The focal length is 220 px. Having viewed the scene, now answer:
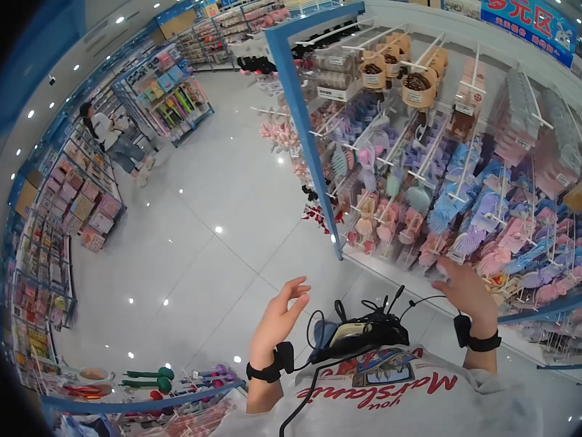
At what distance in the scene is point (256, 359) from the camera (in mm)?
327

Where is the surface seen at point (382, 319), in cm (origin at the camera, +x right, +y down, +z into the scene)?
(21.0, 24.1, 45.7)

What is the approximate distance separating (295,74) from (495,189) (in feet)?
1.801

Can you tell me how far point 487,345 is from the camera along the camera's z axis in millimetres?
215

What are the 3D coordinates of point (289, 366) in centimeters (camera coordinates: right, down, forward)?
(-1.1, 29.3, 37.3)

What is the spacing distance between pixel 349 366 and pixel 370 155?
1.740 ft

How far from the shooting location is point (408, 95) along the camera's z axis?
0.325 metres

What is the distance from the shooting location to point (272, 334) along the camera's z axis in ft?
1.103

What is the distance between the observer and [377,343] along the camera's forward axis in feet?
1.414

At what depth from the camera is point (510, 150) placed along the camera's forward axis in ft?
0.856

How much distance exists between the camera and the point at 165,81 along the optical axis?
2108 mm

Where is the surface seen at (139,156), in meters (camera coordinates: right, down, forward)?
(-1.979, -0.767, 2.319)

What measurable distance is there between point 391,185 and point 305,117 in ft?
1.110

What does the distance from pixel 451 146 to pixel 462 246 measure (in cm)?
31.0

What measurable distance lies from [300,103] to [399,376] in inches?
22.30

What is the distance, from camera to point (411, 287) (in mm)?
1129

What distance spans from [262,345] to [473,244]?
0.620m

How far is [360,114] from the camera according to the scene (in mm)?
663
